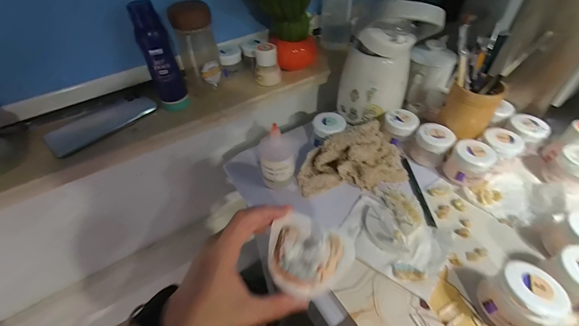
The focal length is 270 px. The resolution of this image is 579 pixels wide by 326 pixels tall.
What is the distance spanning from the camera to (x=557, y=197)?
0.348m

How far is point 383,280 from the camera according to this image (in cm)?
30.4

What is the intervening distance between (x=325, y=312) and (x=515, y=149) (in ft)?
1.146

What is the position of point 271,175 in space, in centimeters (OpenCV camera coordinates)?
(-2.5, 1.7, 37.6)

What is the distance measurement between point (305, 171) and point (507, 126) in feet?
1.090

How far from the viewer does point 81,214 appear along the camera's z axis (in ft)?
1.621

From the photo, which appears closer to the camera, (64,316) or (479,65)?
(479,65)

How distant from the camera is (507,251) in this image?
1.055 ft

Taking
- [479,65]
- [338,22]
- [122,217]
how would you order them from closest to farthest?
1. [479,65]
2. [122,217]
3. [338,22]

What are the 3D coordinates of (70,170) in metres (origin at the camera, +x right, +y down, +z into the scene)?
(-0.313, 0.011, 0.390)

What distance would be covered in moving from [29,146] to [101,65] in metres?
0.190

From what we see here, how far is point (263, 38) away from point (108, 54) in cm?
28.7

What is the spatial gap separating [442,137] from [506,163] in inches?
4.02

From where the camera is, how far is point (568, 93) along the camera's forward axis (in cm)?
40.4

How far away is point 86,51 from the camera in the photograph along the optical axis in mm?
435

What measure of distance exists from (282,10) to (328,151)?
0.819 ft

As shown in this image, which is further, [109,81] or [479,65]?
[109,81]

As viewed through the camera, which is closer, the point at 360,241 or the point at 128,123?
the point at 360,241

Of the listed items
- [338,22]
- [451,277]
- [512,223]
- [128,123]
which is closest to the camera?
[451,277]

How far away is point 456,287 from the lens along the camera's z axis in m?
0.299

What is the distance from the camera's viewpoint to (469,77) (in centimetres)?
39.0

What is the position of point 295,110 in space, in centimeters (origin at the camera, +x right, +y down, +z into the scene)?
(1.4, -12.0, 62.7)

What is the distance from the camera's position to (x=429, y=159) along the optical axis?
1.389ft
